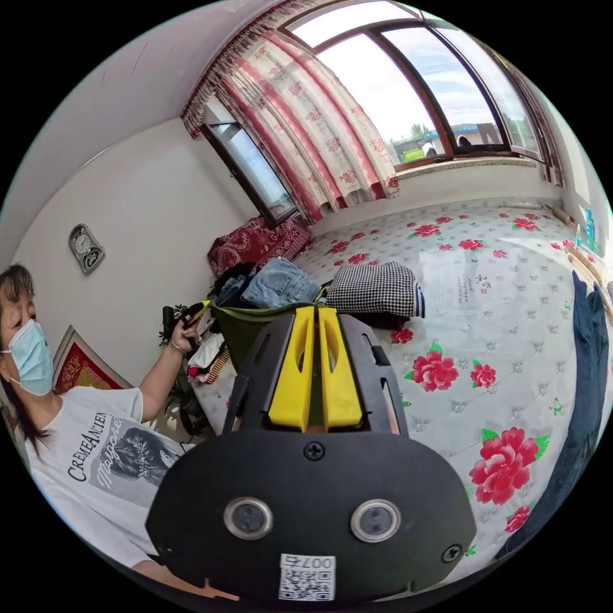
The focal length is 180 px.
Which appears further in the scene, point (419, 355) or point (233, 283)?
point (233, 283)

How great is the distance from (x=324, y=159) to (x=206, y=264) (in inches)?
66.29

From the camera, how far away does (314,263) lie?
1637 millimetres

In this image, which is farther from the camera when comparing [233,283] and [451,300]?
[233,283]

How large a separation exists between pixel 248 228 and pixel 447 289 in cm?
186.4

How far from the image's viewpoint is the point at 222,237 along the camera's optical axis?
1.84 m

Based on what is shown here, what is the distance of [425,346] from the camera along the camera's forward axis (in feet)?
1.95

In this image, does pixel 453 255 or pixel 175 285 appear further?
pixel 175 285

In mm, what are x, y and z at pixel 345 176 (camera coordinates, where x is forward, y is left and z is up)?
(1399, -365, 1298)

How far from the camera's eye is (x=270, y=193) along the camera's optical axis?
1879 mm

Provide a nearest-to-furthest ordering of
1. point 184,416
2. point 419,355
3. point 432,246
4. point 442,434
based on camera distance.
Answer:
point 442,434
point 419,355
point 432,246
point 184,416

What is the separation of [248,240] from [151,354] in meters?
1.62

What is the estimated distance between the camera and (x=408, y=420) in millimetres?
451

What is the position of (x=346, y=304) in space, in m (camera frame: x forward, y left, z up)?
(0.812, -0.179, 0.037)

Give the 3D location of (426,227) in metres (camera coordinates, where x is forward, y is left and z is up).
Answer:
(1.118, -0.928, 0.661)

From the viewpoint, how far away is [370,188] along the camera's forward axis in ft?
4.48

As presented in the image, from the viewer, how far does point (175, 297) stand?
1.64 m

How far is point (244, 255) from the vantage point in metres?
1.70

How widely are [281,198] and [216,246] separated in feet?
3.29

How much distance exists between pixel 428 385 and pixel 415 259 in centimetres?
78.3

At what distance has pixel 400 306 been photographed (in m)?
0.65

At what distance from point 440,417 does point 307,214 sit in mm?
2087

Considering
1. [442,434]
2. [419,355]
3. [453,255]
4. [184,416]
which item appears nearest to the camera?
[442,434]
